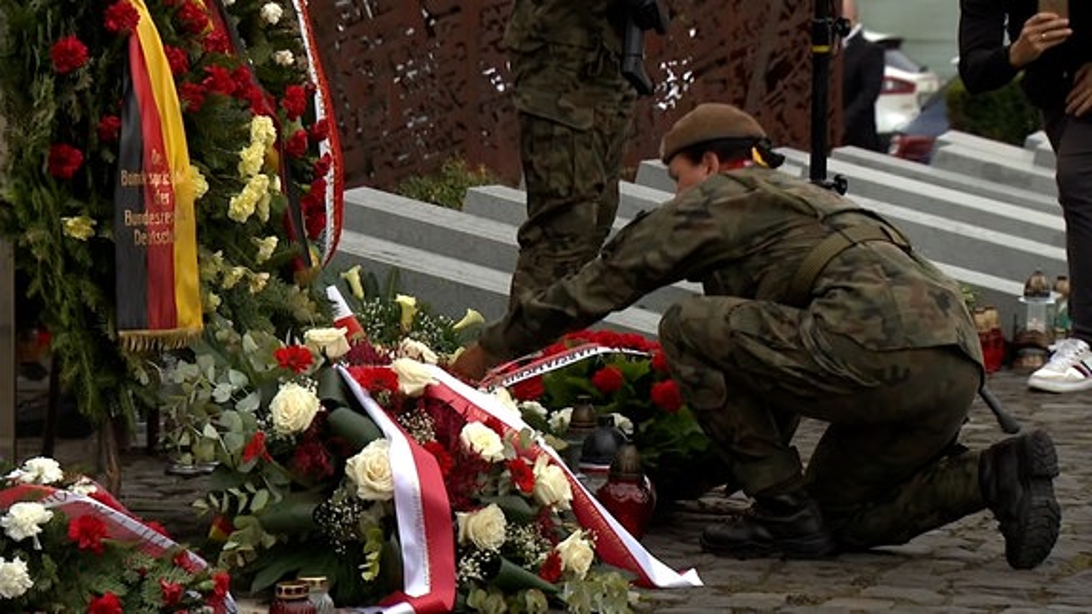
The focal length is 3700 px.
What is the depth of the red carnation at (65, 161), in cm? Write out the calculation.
Opposite edges: (47, 159), (84, 159)
True size ≈ 10.2 cm
Size in the image = 84 - 47 = 37 px
Distance from the camera = focal length × true size / size in the image = 3700 × 10.2 / 37 = 1020.0 cm
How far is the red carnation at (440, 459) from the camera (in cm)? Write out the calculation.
Opposite edges: (427, 441), (448, 473)
True size ≈ 9.7 cm
Size in the image = √((448 - 427)² + (473 - 441)²) = 38 px
Distance from the camera = focal length × true size / size in the image = 3700 × 9.7 / 38 = 944.5 cm
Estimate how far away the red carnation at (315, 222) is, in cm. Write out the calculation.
Opposite edges: (315, 205), (316, 239)
True size ≈ 10.7 cm
Size in the image = √((316 - 315)² + (239 - 205)²) = 34 px
Distance from the camera = focal length × true size / size in the image = 3700 × 10.7 / 34 = 1164.4 cm
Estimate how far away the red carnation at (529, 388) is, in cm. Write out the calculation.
Opposite edges: (511, 394), (544, 386)
True size ≈ 10.1 cm
Size in the image = √((544 - 511)² + (394 - 386)²) = 34 px
Distance from the camera = focal length × true size / size in the image = 3700 × 10.1 / 34 = 1099.1 cm
